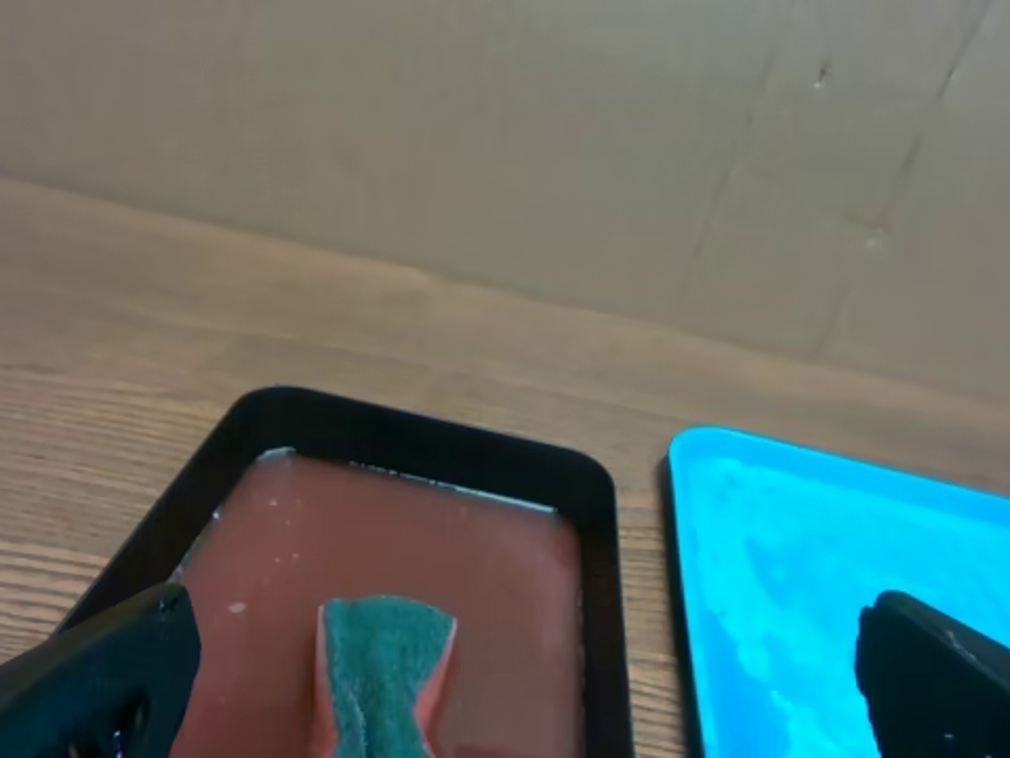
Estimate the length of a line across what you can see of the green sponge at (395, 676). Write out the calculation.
Real size ≈ 4.0 cm
Endpoints: (327, 676), (440, 676)
Size in pixels = 440 − 327 = 113 px
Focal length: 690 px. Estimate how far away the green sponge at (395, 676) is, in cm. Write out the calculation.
Distance from the camera = focal length × real size / size in pixels = 690 × 4.0 / 113 = 24.4 cm
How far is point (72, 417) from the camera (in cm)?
34.4
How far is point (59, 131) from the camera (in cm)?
55.2
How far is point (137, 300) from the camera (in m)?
0.455
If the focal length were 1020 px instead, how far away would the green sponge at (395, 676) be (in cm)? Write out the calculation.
Distance from the camera = focal length × real size / size in pixels = 1020 × 4.0 / 113 = 36.1 cm
